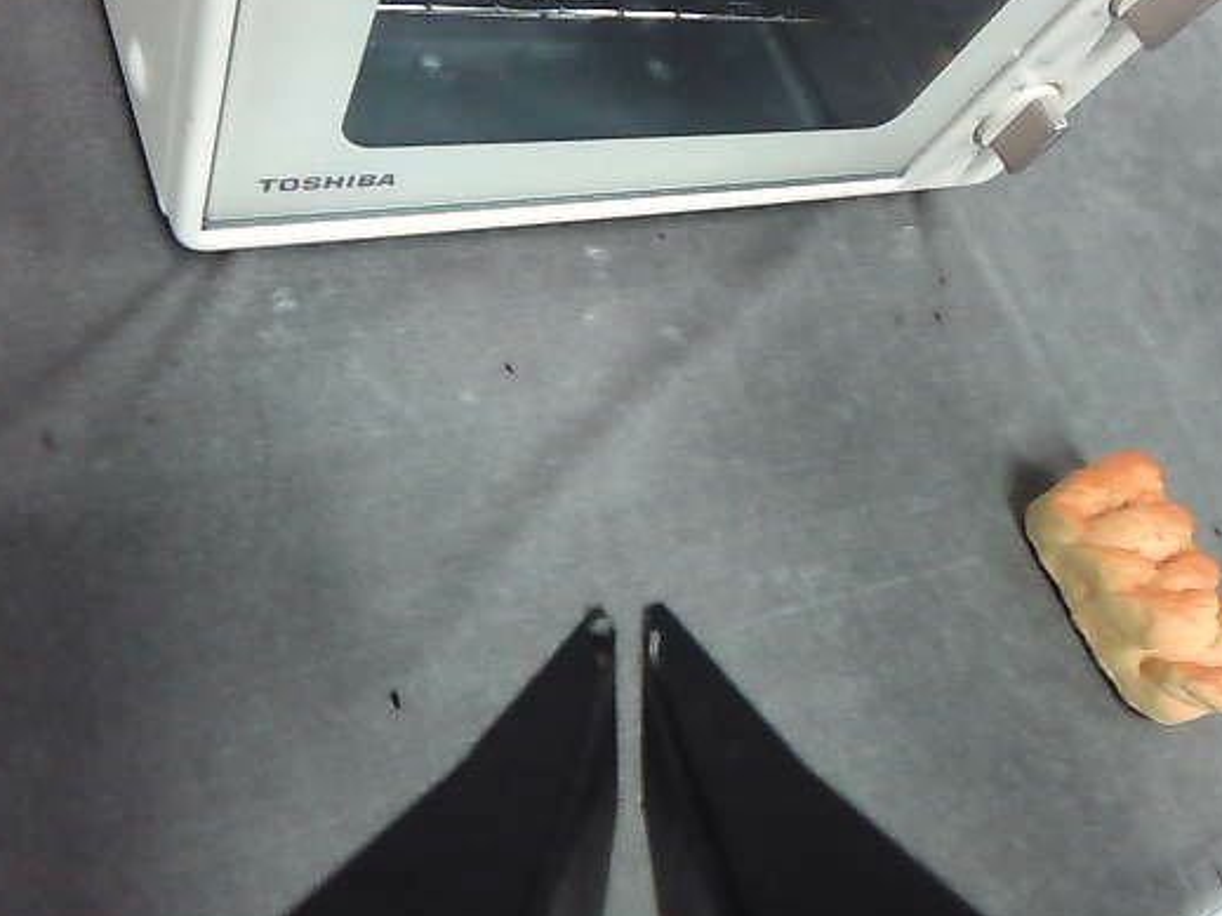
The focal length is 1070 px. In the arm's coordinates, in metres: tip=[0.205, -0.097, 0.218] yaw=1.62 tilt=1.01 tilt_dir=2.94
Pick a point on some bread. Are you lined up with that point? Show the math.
Bread: at (1147, 585)
Going straight down, the gripper lands at: (354, 885)
Gap right in the picture ≈ 0.275 m
Gap up in the picture ≈ 0.115 m
Picture right, in the arm's axes = (cos(yaw), sin(yaw)) = (cos(1.62), sin(1.62)) = (-0.049, 0.999)
Picture up, in the arm's axes = (-sin(yaw), cos(yaw)) = (-0.999, -0.049)
Move = gap right · picture right + gap up · picture up = 0.275 · (-0.049, 0.999) + 0.115 · (-0.999, -0.049) = (-0.128, 0.269) m
Target = tip + move = (0.205, -0.097) + (-0.128, 0.269) = (0.077, 0.172) m
Length of the move = √((-0.128)² + 0.269²) = 0.298 m
Lined up (within 0.02 m)? 0.298 ≥ 0.02, so no
